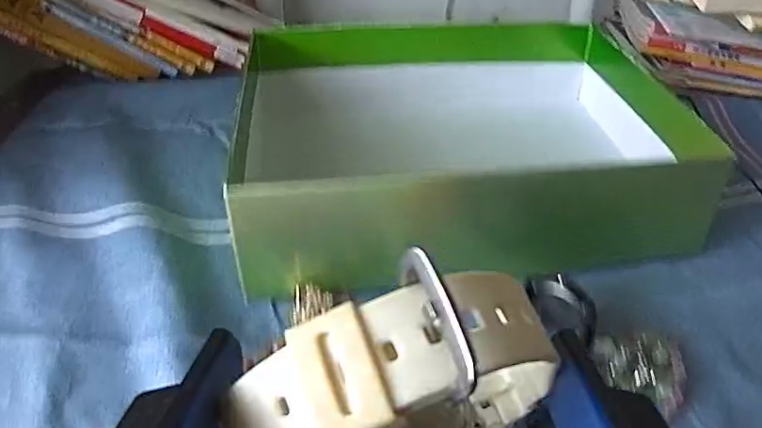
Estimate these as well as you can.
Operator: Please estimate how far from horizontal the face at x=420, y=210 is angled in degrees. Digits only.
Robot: 89
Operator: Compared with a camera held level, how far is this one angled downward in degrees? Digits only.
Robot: 39
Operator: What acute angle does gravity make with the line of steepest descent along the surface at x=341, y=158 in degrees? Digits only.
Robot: 86
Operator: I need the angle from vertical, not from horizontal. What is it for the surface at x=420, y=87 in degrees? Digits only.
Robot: 41
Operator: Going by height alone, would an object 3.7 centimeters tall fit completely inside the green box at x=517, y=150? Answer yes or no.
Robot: Yes.
